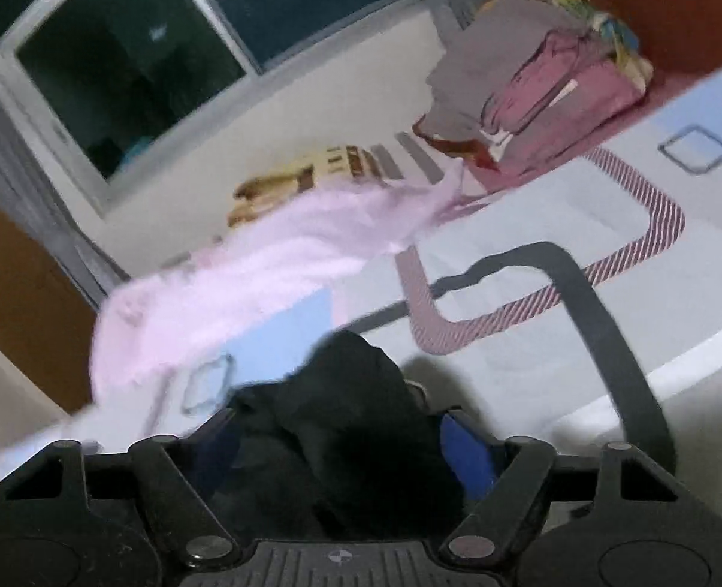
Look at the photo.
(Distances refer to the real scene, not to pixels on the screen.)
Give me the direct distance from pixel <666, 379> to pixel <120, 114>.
about 1.95 m

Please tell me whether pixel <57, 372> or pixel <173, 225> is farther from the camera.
pixel <57, 372>

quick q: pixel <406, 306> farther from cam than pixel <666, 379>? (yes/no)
yes

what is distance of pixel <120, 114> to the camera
about 1.55 m

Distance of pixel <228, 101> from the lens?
about 1.59 m

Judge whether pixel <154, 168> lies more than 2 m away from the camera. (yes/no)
no

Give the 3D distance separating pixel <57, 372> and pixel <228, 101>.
about 1.73 m

